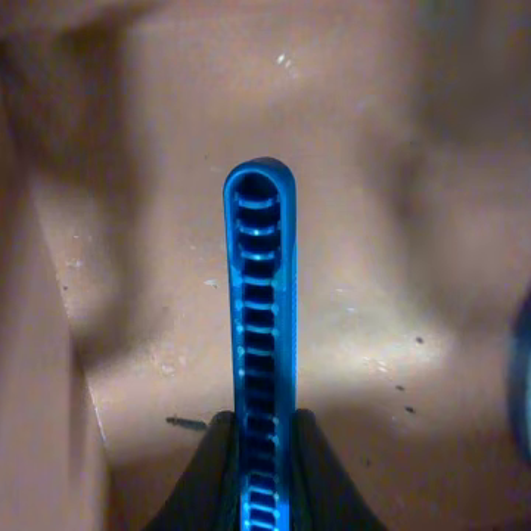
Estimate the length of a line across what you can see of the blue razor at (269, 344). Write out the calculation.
Actual size ≈ 1.1 cm
Edge pixels: (232, 344), (295, 344)
Apparent size = 295 - 232 = 63 px
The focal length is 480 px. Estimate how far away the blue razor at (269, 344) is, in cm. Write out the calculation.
Distance from the camera = focal length · actual size / apparent size = 480 · 1.1 / 63 = 8.4 cm
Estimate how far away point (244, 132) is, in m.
0.13
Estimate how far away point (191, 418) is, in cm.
16.0
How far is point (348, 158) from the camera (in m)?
0.14
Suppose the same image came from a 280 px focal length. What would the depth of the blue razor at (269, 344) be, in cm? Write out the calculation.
Distance from the camera = focal length · actual size / apparent size = 280 · 1.1 / 63 = 4.9 cm
